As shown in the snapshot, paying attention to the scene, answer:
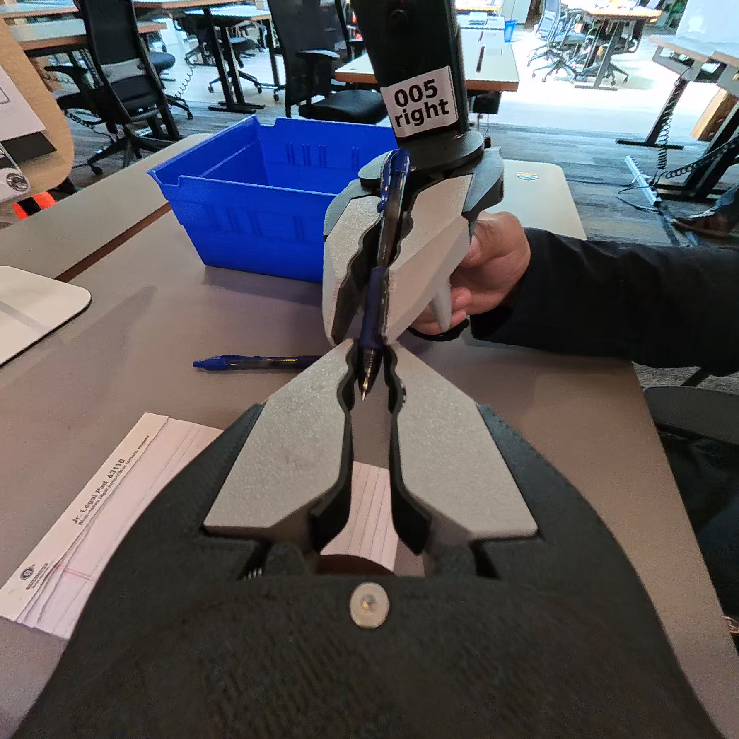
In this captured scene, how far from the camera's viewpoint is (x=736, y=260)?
272 millimetres

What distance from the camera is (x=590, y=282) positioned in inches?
10.35

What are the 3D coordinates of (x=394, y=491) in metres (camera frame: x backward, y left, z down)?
(-0.074, -0.006, 0.027)

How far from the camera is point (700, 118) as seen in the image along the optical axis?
124.48 inches

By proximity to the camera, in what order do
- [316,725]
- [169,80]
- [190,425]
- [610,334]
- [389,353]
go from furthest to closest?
[169,80] → [610,334] → [190,425] → [389,353] → [316,725]

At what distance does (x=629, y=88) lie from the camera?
14.940ft

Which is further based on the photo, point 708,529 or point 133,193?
point 133,193

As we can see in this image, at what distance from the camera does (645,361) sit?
11.95 inches

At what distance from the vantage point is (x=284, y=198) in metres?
0.297

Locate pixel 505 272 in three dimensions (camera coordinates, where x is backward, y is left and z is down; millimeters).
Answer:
(-230, -94, -67)

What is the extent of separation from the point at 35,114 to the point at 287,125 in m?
0.264

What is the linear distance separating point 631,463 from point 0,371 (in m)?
0.508

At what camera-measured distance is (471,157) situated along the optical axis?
0.566 ft

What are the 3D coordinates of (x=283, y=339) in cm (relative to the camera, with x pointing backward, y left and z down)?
(-31.5, 8.1, -2.9)

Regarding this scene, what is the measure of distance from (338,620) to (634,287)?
325 mm

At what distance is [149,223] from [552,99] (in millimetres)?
5598

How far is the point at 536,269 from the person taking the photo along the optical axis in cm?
25.6

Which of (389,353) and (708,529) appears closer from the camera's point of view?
(389,353)

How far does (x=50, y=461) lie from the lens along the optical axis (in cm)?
23.4

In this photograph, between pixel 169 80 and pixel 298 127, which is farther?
pixel 169 80

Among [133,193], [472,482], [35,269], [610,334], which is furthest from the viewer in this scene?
[133,193]

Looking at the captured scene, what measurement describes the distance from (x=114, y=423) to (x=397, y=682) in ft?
0.949

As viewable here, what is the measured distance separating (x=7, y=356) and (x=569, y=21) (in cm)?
727.3
